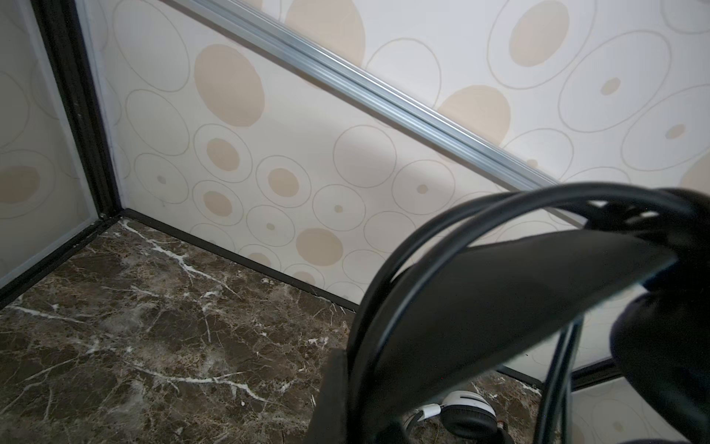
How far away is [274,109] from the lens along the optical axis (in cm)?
38.1

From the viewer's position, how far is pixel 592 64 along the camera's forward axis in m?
0.290

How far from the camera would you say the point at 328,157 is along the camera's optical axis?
415 mm

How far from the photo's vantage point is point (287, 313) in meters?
0.517

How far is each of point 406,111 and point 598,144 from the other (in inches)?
10.57

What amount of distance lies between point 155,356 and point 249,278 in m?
0.187

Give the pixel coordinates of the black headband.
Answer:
[499, 292]

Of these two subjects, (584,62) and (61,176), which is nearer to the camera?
(584,62)

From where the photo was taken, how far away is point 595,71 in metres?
0.293

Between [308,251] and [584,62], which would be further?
[308,251]

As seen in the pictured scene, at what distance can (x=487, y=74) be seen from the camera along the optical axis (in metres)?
0.312

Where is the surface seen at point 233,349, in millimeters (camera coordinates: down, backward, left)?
(209, -436, 208)

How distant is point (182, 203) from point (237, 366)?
1.057 ft

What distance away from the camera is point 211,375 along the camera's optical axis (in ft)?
1.315

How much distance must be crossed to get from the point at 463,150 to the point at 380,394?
0.339m

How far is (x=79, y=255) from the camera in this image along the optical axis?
0.430 m

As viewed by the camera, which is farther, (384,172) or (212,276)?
(212,276)

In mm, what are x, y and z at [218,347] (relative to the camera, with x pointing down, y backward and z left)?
(203, -428, 230)
